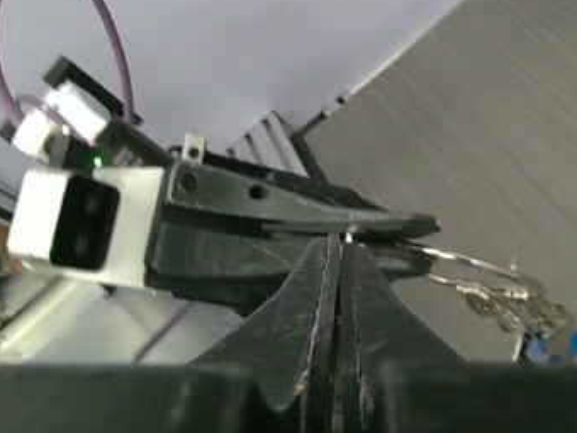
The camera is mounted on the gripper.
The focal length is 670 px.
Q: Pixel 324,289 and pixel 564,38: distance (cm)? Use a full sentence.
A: The segment joining pixel 324,289 and pixel 564,38 has a length of 58.9 centimetres.
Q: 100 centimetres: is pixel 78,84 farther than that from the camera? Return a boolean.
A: false
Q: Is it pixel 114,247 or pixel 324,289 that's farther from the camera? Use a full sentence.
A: Out of pixel 114,247 and pixel 324,289, the one further from the camera is pixel 114,247.
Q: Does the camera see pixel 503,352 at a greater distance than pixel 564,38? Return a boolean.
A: false
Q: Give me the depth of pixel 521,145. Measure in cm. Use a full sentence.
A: Pixel 521,145 appears at a camera distance of 57.9 centimetres.
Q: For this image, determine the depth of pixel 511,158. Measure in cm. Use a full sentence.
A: In this image, the depth of pixel 511,158 is roughly 58.0 centimetres.
